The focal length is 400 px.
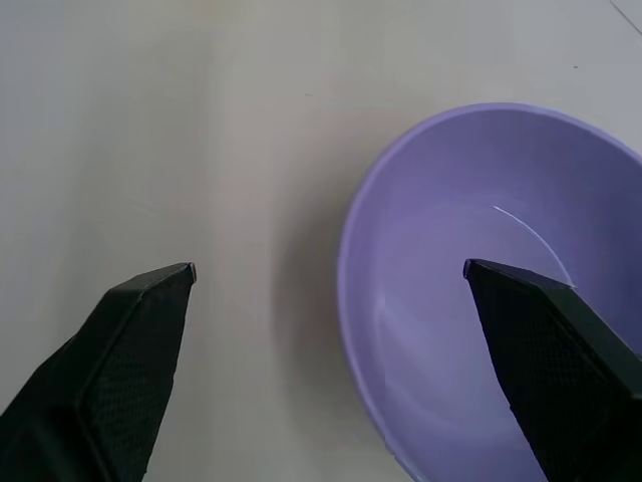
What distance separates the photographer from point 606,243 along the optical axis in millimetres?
175

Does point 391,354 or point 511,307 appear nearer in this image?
point 511,307

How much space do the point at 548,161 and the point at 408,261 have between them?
2.92 inches

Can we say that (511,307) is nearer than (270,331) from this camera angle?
Yes

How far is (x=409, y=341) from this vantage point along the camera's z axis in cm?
16.5

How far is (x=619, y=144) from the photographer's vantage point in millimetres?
156

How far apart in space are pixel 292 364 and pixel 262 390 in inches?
0.62

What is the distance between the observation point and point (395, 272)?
171 mm

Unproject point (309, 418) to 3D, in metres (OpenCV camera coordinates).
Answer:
(-0.003, 0.071, 0.157)

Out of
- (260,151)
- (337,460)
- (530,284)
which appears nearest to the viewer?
(530,284)

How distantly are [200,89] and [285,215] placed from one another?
7.7 cm

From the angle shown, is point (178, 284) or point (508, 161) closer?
point (178, 284)

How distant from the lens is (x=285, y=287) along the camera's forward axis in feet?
0.570

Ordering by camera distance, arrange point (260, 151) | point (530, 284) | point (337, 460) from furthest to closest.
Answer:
point (260, 151)
point (337, 460)
point (530, 284)

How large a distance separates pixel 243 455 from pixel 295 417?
24 mm

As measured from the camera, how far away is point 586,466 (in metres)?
0.061

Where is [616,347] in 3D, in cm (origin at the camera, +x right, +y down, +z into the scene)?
(4.7, 1.7, 6.1)

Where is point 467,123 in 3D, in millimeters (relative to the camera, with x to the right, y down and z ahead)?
(60, -47, 156)

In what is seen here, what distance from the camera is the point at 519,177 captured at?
178 mm

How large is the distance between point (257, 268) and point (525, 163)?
0.127 metres

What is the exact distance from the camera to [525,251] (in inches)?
7.31

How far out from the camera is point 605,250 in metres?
0.176
